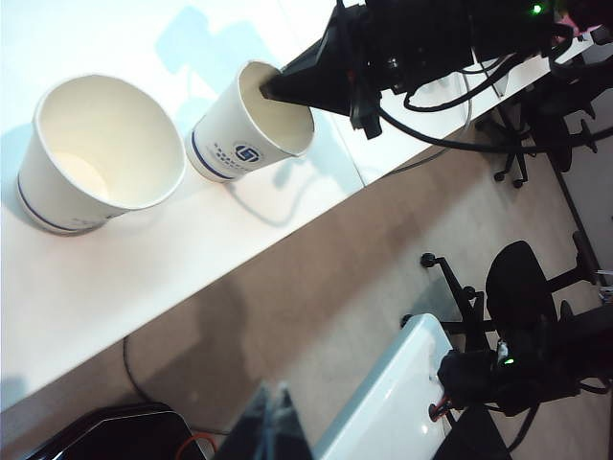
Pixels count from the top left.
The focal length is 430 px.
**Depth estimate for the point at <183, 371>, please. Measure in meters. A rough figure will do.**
The depth is 1.11 m.

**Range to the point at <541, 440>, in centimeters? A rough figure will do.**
I'd say 237 cm.

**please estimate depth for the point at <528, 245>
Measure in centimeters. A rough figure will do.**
203 cm or so.

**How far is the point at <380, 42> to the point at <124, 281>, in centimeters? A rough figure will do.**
approx 23 cm

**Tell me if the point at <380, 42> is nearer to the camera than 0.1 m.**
nope

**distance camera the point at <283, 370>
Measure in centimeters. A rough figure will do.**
Maybe 135 cm.

